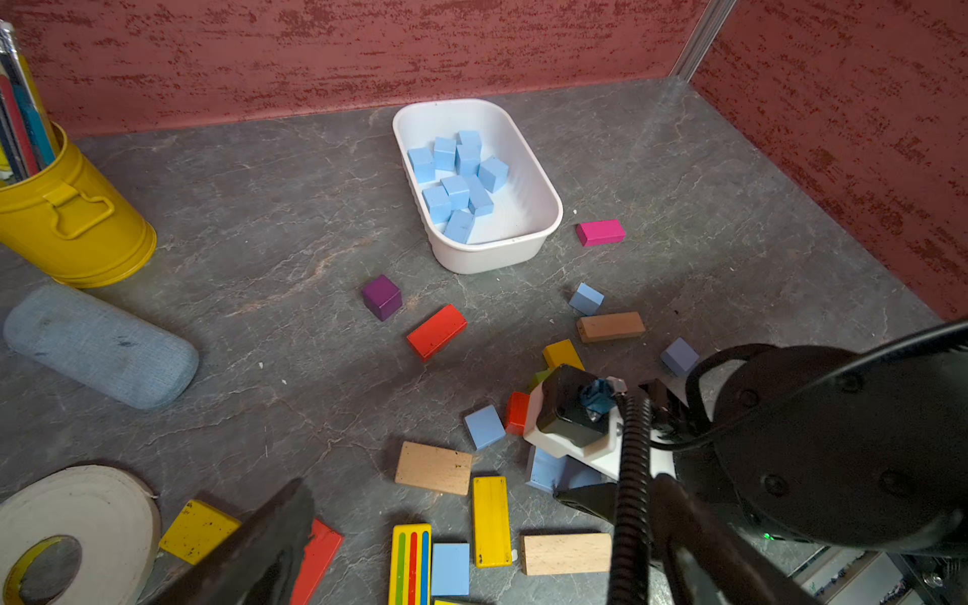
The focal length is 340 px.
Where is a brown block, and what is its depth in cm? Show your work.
Pixel: (435, 469)
Edge pixels: (398, 462), (469, 475)
Apparent size = √((469 - 398)² + (475 - 462)²) = 72 px
Actual size ≈ 5.9 cm
Distance from the camera = focal length × actual size / apparent size = 340 × 5.9 / 72 = 27.9 cm
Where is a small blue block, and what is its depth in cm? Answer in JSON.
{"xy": [485, 427], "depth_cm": 31.4}
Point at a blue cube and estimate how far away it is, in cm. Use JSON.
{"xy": [492, 173], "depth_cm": 46.6}
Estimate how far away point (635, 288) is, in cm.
44.2
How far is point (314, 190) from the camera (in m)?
0.446
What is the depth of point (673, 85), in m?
0.732
